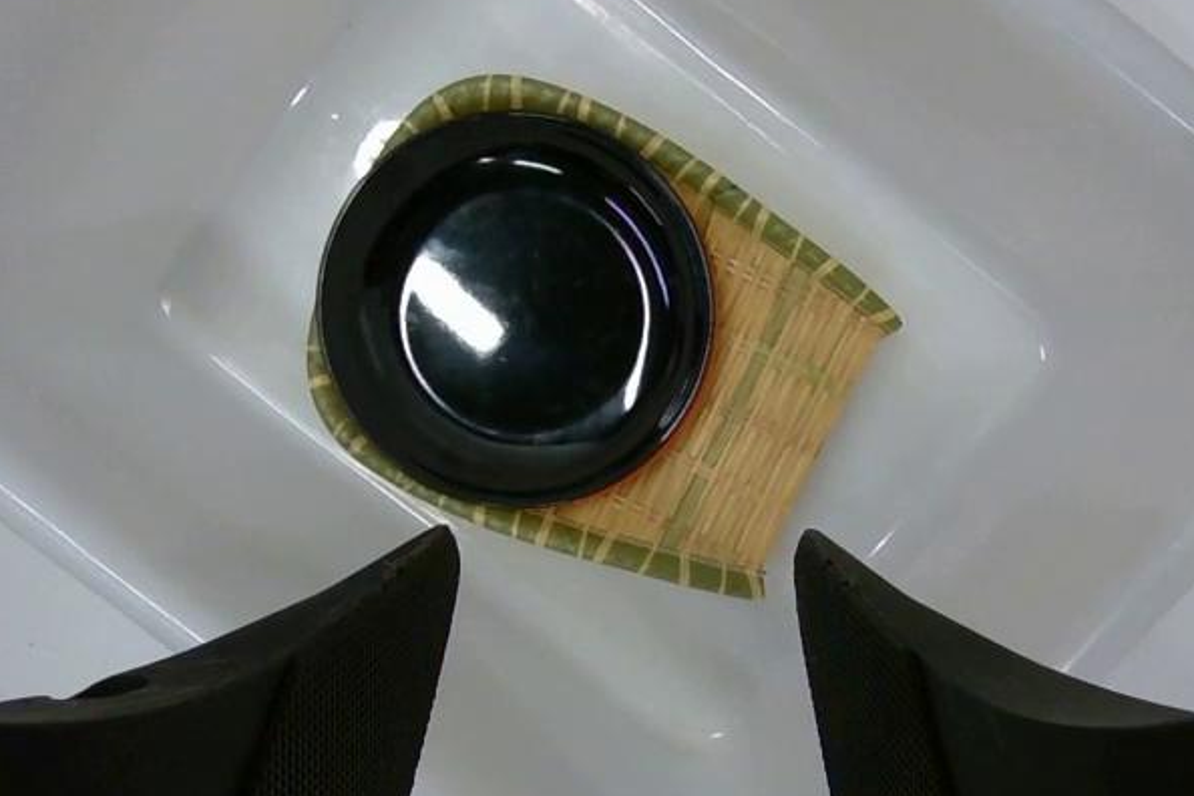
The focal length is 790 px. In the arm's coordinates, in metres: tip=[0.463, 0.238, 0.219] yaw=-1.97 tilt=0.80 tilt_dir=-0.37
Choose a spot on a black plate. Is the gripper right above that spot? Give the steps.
Black plate: at (519, 294)
Going straight down, the gripper lands at: (655, 462)
Offset right in the image: about -0.053 m
Offset up in the image: about 0.067 m
Image right, in the arm's axes = (cos(yaw), sin(yaw)) = (cos(-1.97), sin(-1.97)) = (-0.389, -0.921)
Image up, in the arm's axes = (-sin(yaw), cos(yaw)) = (0.921, -0.389)
Move = offset right * image right + offset up * image up = -0.053 * (-0.389, -0.921) + 0.067 * (0.921, -0.389) = (0.082, 0.023) m
Target = tip + move = (0.463, 0.238) + (0.082, 0.023) = (0.545, 0.261) m
Distance to move = sqrt(0.082^2 + 0.023^2) = 0.085 m
Lined up (within 0.02 m)? 0.085 >= 0.02, so no
